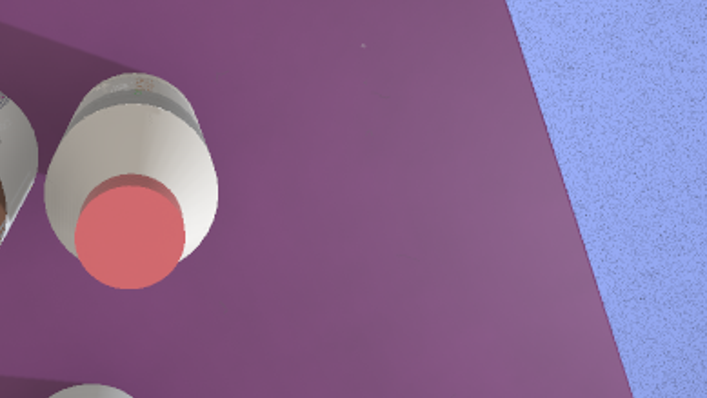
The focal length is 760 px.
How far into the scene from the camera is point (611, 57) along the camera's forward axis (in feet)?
4.610

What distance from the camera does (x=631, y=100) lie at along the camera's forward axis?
4.725ft

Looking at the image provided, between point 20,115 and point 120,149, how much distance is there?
0.370ft

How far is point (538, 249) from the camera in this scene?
40.7 centimetres

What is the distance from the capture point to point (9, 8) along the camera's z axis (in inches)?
12.07

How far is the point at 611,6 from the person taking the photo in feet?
4.518

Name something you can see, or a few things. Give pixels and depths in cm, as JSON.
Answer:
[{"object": "bottle", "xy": [133, 179], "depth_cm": 20.9}]

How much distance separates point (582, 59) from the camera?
139.1 cm

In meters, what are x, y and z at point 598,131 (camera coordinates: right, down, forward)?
(0.443, -0.124, 1.441)

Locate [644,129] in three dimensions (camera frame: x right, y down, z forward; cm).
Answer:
(53.1, -12.9, 146.4)

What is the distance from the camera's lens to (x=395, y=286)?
0.391 m

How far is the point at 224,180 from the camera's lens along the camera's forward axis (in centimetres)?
35.2
